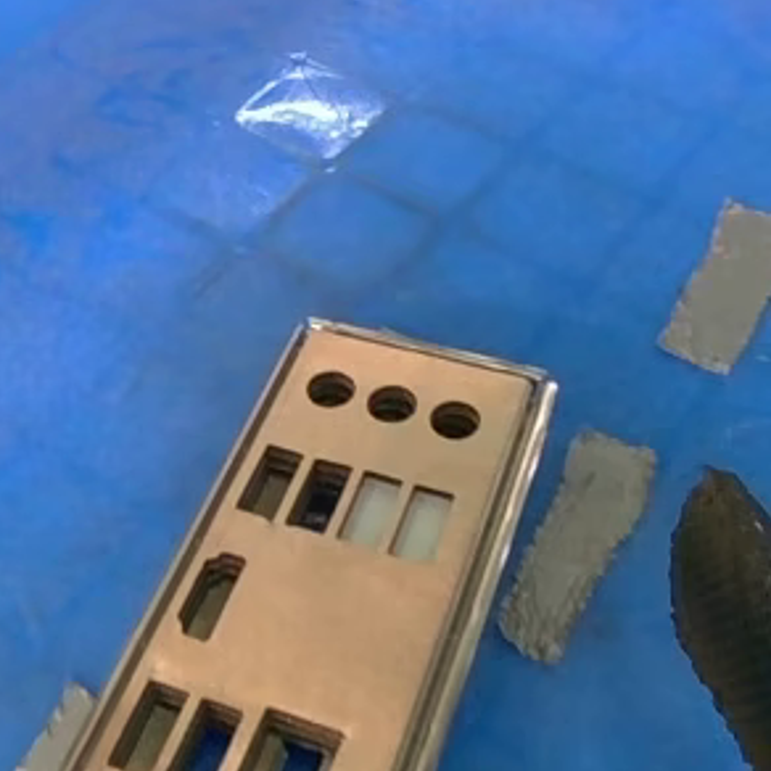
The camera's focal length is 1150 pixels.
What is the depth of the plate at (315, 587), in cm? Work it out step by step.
Real size ≈ 5.2 cm
Opposite edges: (144, 621), (448, 725)
Size in the image = sqrt((448 - 144)^2 + (725 - 621)^2) = 321 px
Distance = focal length * real size / size in the image = 1150 * 5.2 / 321 = 18.6 cm
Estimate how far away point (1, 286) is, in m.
0.27
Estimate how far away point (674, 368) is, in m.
0.23
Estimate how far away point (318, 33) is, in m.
0.32
